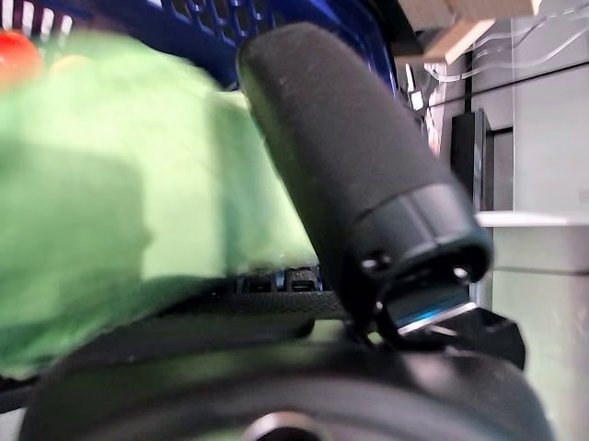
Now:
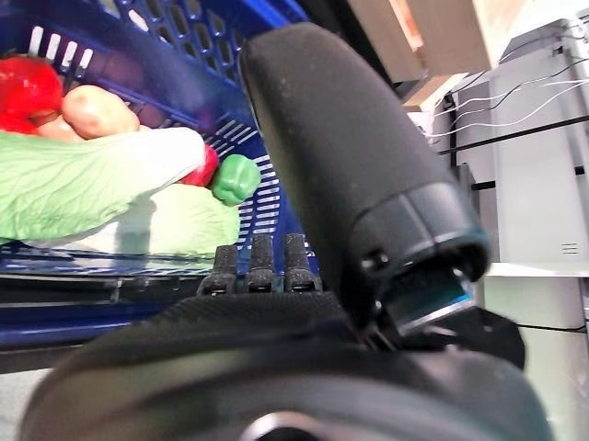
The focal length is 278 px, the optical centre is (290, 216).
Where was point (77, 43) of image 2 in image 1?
[53, 10]
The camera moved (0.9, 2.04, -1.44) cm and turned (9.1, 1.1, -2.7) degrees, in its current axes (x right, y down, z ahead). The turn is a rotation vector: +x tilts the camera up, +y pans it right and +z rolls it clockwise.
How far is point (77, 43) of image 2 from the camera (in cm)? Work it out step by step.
Match in image 1: (53, 10)
Lens distortion: too large to triangulate
Depth ~ 26.7 cm
